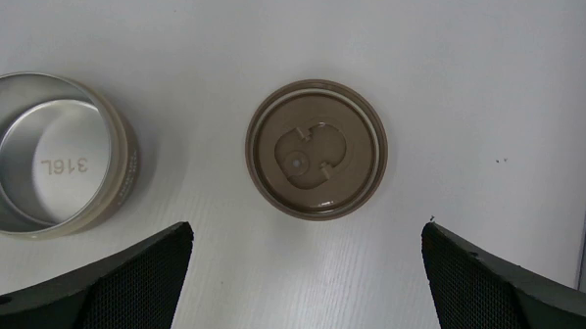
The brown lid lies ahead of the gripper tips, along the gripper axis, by 0.146 m.
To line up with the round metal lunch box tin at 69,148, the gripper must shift left.
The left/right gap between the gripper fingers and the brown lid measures 0.007 m right.
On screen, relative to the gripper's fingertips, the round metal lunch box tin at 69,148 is higher.
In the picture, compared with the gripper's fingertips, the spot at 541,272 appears lower.
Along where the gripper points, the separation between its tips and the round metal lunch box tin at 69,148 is 0.133 m.
